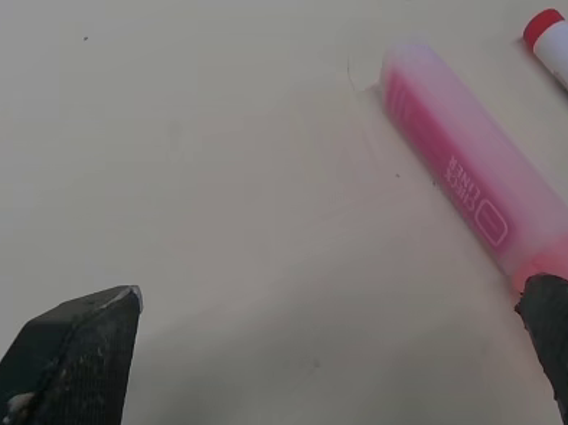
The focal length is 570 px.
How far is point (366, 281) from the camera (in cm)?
15.0
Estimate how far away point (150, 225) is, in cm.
15.4
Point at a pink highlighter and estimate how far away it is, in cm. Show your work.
Position in the image: (528, 229)
Opposite edges: (464, 219), (529, 165)
Span in the image = √((529 - 464)² + (219 - 165)²) = 85 px
Real span ≈ 2.2 cm
Distance from the camera = focal length · real span / span in the image = 570 · 2.2 / 85 = 14.8 cm
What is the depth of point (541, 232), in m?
0.139
